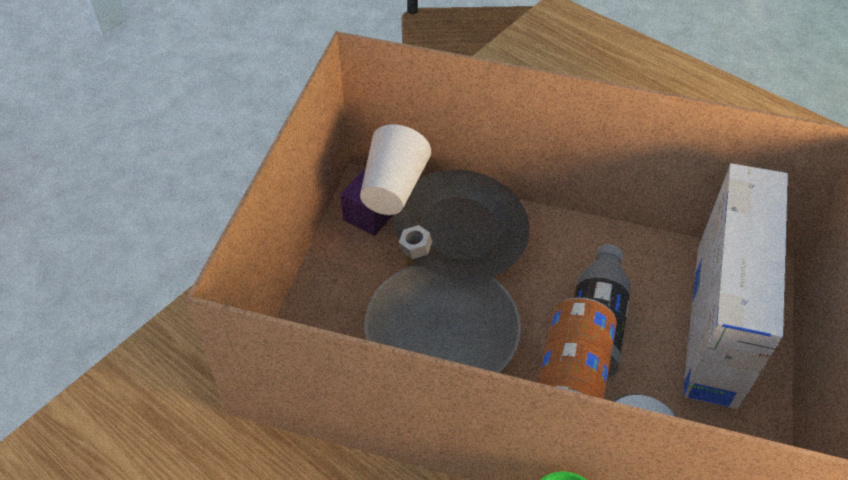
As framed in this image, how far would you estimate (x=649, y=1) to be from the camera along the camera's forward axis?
2981 millimetres

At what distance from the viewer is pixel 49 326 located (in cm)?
210.5

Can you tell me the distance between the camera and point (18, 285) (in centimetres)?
218.3

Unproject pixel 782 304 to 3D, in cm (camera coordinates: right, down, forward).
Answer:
(34.4, 6.2, 80.7)

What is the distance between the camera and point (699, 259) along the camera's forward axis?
3.305 ft

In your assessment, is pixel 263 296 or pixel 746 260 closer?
pixel 746 260

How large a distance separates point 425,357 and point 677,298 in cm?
43.3

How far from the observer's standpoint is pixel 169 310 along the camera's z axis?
1005 millimetres

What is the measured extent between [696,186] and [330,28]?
2.070m

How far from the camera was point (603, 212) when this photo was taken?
1.093m

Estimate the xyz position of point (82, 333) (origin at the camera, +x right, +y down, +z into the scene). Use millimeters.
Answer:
(-850, 233, 2093)

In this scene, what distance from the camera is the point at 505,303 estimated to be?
96.7 centimetres

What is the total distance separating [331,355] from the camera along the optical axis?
0.753 metres

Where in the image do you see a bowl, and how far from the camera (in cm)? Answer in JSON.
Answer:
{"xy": [445, 318], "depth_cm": 99.3}

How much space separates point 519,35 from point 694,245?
0.469m

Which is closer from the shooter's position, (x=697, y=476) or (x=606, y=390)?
(x=697, y=476)

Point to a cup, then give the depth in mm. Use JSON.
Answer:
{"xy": [393, 168], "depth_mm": 972}

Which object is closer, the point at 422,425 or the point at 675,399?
the point at 422,425

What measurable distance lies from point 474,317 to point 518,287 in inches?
2.96
